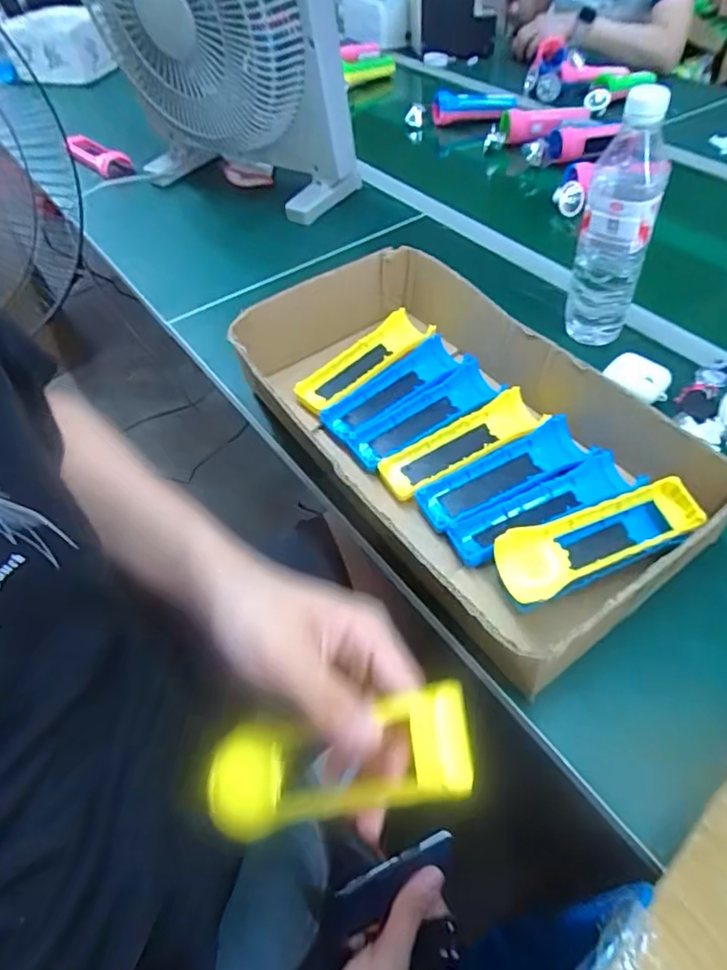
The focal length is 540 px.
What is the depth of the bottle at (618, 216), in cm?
52.0
